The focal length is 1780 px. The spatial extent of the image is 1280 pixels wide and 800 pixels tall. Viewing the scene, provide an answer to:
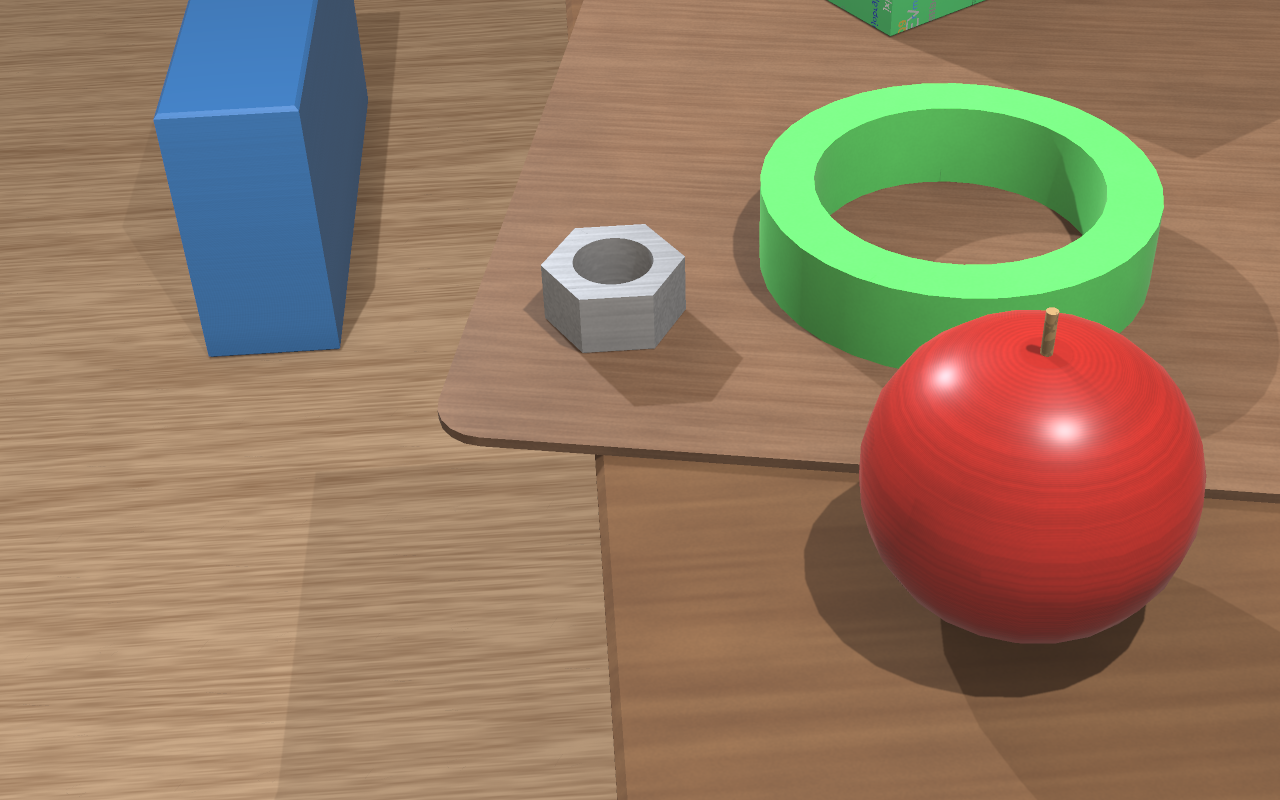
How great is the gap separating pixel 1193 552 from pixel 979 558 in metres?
0.079

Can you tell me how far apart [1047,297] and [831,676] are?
0.116 m

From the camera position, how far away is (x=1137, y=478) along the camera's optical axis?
336mm

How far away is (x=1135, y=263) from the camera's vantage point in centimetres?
44.1

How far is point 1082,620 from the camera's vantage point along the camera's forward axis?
0.348 metres

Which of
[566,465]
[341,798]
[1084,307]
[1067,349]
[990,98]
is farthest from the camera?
[566,465]

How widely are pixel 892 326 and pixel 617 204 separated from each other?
10.5cm

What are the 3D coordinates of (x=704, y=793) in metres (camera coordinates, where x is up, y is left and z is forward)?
(-0.077, -0.013, 0.348)

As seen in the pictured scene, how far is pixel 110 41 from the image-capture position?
2.382 metres

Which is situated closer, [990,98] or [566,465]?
[990,98]

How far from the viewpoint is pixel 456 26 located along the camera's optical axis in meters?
2.384

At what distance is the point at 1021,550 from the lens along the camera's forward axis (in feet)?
1.106

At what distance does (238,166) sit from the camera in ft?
5.545

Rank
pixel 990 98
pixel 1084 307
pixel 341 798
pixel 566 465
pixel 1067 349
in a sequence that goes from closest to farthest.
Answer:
pixel 1067 349, pixel 1084 307, pixel 990 98, pixel 341 798, pixel 566 465

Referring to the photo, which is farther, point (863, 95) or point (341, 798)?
point (341, 798)

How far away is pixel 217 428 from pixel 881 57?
1284 millimetres

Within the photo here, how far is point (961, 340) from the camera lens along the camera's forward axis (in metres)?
0.358

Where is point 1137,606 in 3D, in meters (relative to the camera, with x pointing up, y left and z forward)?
(-0.041, -0.099, 0.353)

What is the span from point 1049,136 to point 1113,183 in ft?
0.100

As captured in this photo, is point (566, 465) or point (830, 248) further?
point (566, 465)

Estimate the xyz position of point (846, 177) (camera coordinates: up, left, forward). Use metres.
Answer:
(0.062, -0.058, 0.497)

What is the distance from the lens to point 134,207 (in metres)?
2.061

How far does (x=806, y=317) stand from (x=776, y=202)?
0.031 metres
